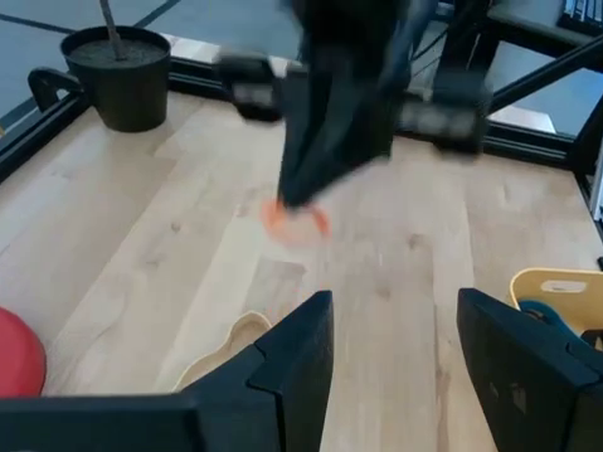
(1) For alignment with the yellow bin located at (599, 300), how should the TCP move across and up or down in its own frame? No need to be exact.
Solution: 22 cm to the right and 14 cm down
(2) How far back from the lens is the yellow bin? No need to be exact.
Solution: 39 cm
